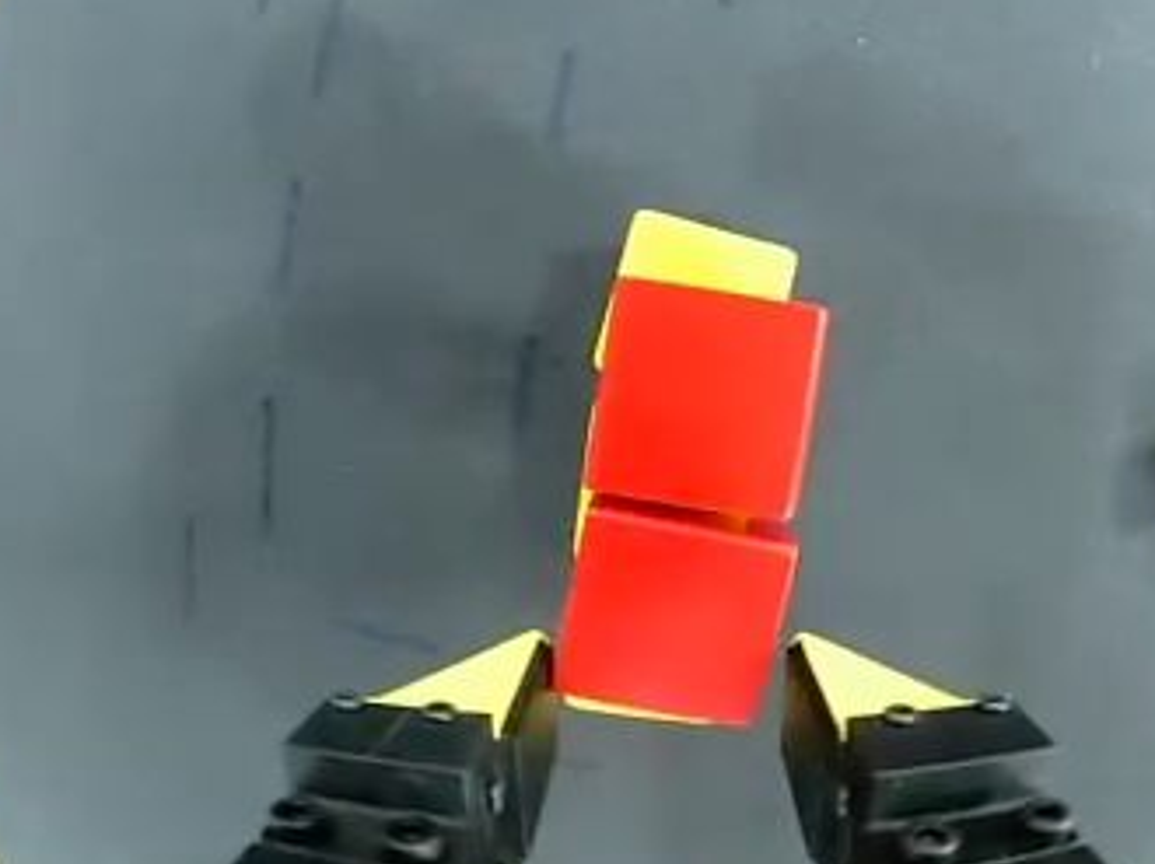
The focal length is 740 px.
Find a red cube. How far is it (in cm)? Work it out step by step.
Position in the image: (708, 400)
Edges: (689, 509), (723, 291)
Span in the image = sqrt((723 - 689)^2 + (509 - 291)^2) = 221 px
Actual span: about 3.0 cm
Depth = focal length * actual span / span in the image = 740 * 3.0 / 221 = 10.0 cm
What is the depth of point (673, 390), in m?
0.099
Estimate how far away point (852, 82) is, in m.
0.220
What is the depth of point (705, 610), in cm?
9.3
